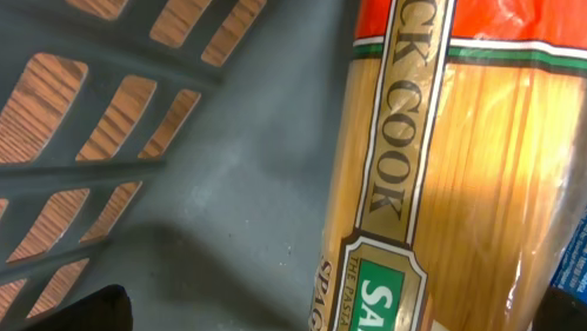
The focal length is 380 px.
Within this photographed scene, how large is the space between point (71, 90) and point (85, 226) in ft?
0.18

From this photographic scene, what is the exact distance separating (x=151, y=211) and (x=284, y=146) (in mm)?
56

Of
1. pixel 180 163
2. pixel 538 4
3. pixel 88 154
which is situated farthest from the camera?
pixel 180 163

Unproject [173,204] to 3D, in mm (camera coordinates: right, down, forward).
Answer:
(-46, 15, 151)

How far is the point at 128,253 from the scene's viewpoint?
15.4 cm

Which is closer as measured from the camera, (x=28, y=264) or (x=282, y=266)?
(x=28, y=264)

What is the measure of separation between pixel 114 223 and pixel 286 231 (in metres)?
0.06

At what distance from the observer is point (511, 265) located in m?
0.08

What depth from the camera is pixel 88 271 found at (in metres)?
0.15

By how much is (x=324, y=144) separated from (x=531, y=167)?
0.08 metres

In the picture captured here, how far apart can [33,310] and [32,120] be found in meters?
0.09

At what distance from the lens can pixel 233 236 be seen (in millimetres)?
152

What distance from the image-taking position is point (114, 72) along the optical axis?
0.296 ft

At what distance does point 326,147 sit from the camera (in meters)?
0.14

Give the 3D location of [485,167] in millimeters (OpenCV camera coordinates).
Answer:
(40, 0, 77)

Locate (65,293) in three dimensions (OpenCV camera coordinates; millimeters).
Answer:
(-83, 47, 145)

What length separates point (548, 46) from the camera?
7.4 centimetres

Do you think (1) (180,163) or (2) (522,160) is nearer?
(2) (522,160)

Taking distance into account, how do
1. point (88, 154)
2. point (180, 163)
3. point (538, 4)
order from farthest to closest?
point (180, 163), point (88, 154), point (538, 4)

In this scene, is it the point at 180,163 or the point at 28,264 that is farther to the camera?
the point at 180,163

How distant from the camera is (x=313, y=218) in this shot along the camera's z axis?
0.14m

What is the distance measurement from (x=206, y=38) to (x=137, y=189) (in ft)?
0.19

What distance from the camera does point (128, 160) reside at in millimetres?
119
